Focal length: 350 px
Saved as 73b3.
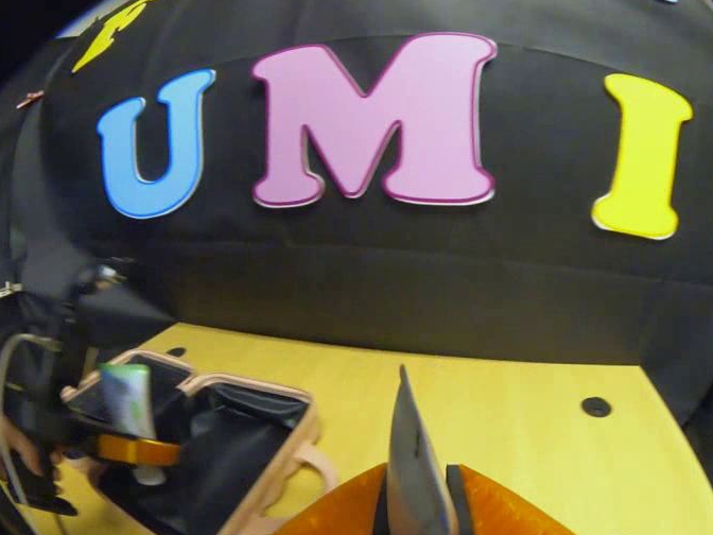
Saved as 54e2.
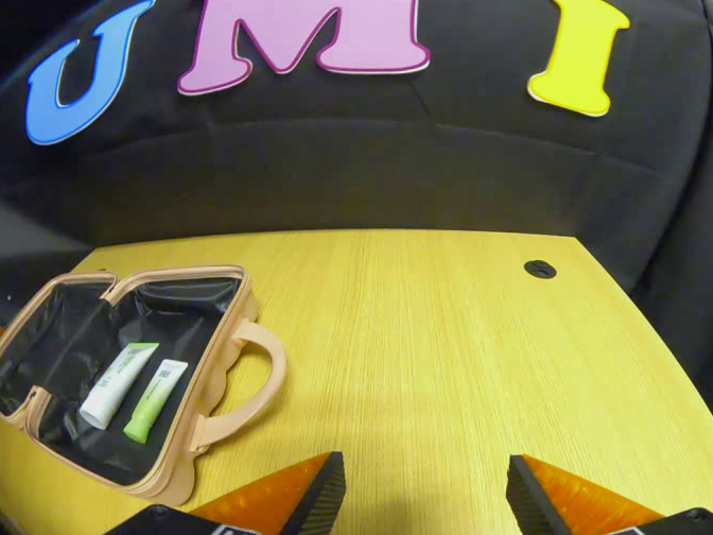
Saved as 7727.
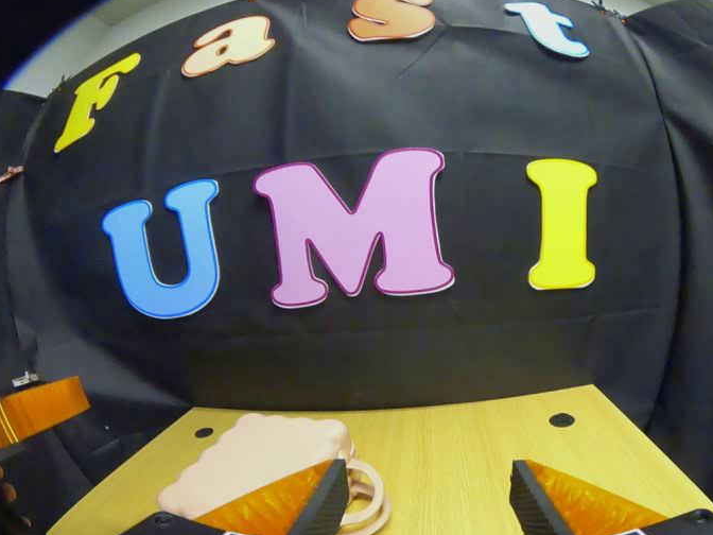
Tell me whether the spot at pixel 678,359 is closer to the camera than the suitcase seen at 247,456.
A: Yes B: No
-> B
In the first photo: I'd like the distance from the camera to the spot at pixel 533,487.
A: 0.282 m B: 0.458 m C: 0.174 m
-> A
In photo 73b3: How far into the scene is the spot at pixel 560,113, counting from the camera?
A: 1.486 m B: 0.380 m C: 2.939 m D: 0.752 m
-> B
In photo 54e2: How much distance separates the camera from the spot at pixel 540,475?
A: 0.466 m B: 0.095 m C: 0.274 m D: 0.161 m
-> B
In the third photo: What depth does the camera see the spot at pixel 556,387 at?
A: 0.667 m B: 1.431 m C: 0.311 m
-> A
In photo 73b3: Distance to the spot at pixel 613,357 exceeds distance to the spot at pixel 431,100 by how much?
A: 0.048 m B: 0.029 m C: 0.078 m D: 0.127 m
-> C
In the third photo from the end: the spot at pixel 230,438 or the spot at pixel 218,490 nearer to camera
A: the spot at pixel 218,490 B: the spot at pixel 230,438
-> A
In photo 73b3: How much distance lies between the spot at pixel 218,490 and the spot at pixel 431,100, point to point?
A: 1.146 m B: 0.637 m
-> B
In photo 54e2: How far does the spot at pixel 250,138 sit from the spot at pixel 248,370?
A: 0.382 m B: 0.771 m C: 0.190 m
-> A
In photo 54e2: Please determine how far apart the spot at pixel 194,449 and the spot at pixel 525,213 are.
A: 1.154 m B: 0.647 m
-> B
